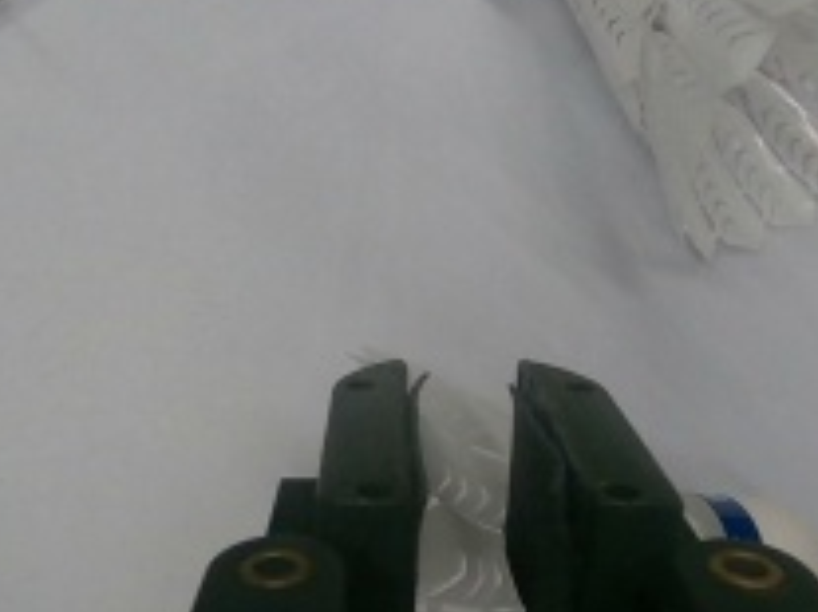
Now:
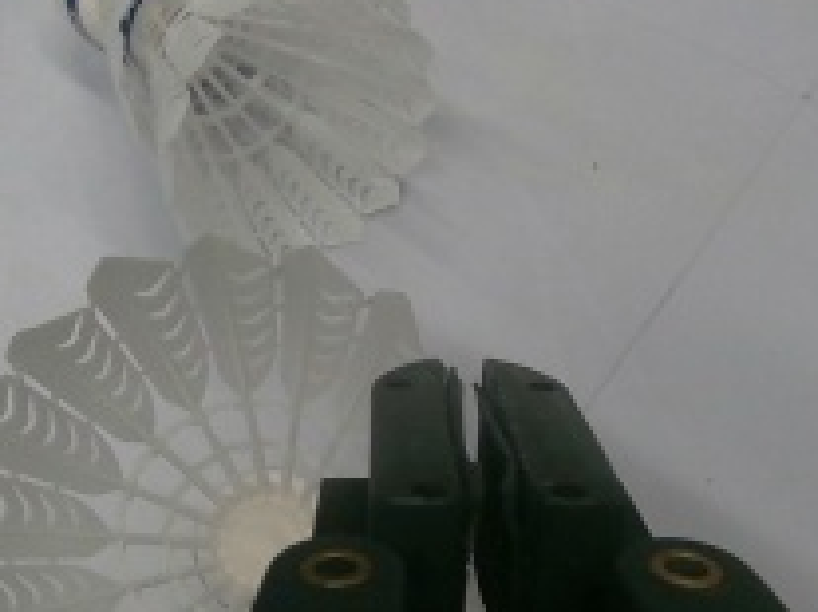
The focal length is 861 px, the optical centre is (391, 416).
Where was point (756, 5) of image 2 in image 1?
out of view
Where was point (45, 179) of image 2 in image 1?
[444, 99]
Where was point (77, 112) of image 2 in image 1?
[482, 29]
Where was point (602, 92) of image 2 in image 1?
out of view
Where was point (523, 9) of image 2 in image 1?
out of view
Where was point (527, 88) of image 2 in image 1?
out of view
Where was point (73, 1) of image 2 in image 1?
out of view
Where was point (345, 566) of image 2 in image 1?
on the gripper
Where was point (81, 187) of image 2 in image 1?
[485, 114]
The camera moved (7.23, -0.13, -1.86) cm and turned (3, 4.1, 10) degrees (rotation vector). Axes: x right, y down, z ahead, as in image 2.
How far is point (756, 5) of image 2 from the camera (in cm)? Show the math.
Same point in image 1: out of view, so can't triangulate
Depth ≈ 21.4 cm
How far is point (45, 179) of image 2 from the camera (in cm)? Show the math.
Same point in image 1: (444, 99)
Lens distortion: small
Without the rotation = (444, 99) rotated by (-3, -4.1, -10) degrees = (331, 150)
Disparity in x = 331 - 45 = 286 px
Pixels from centre = 331 - 391 = -60 px
Depth = (focal length · move right - pixels from centre · move ahead) / disparity = (861 · 7.23 - (-60) · (-1.86)) / 286 = (6225.03 - 111.6) / 286 = 6113.43 / 286 = 21.4 cm
